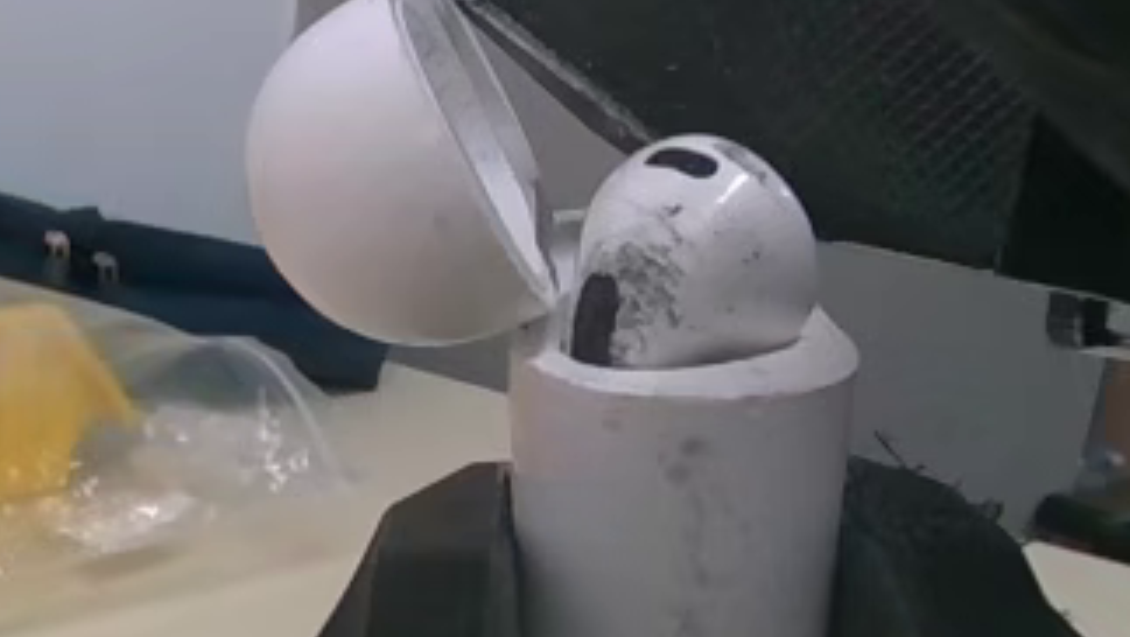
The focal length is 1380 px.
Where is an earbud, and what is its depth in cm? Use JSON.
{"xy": [697, 246], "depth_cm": 7.6}
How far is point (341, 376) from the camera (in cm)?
75.1
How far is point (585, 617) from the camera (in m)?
0.079
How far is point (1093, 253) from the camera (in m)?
0.106
